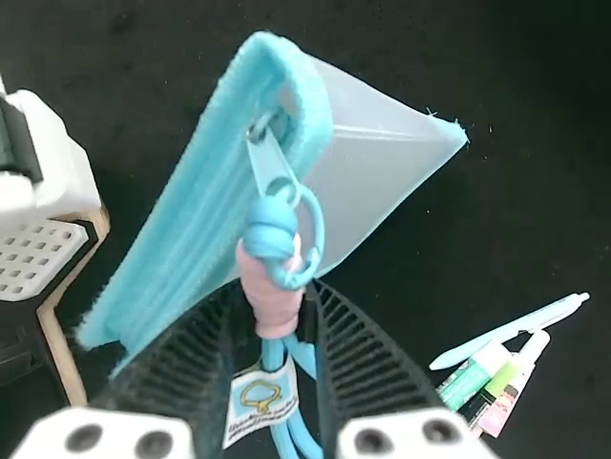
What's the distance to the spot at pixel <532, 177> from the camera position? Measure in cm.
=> About 34.9 cm
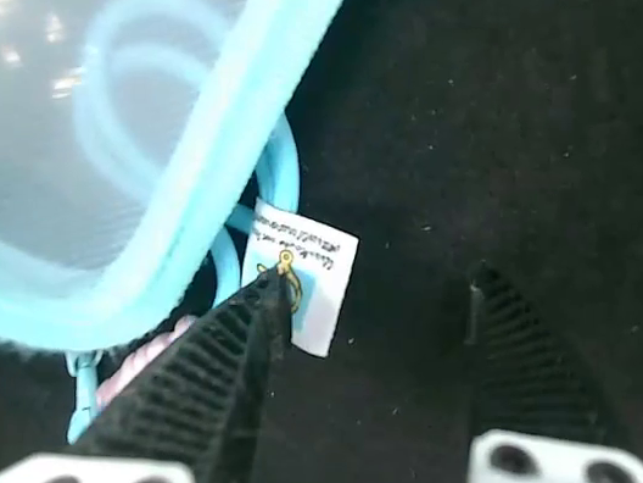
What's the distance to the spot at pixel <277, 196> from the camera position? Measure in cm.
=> About 12.7 cm
